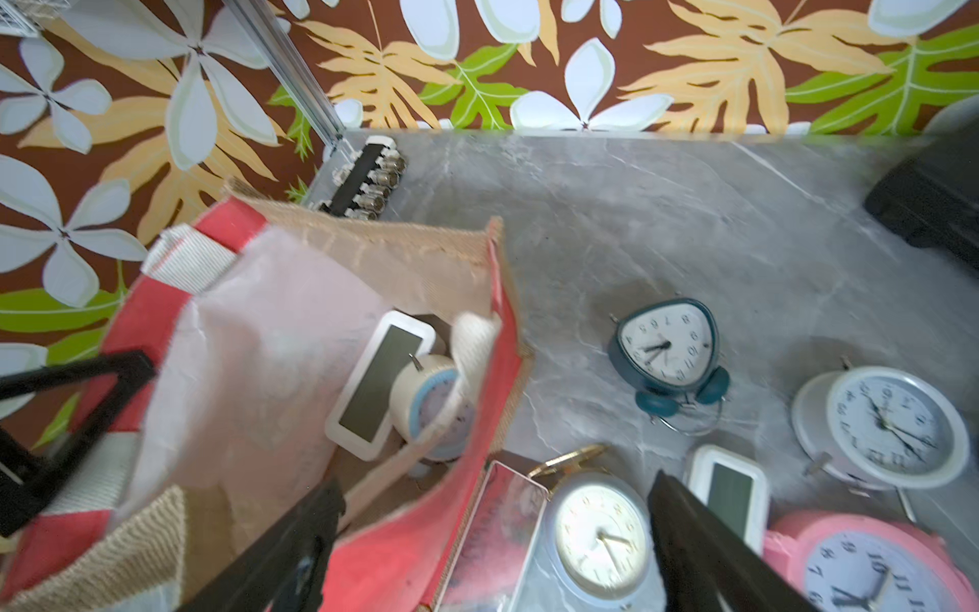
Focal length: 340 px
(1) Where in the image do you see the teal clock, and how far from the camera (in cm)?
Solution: 667,350, 31.4 centimeters
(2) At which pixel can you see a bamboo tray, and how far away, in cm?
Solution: This photo doesn't show any bamboo tray.
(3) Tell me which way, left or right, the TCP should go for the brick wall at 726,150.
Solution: I can't spot any brick wall.
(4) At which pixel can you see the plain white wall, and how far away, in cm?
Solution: This image doesn't seem to have a plain white wall in it.
